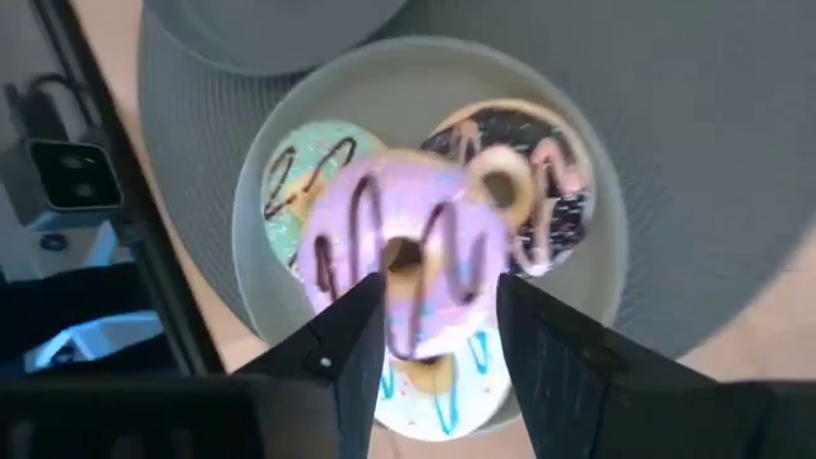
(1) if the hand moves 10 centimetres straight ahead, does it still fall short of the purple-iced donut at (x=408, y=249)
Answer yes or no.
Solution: no
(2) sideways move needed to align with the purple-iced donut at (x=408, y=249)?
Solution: About 0.011 metres to the left, I think.
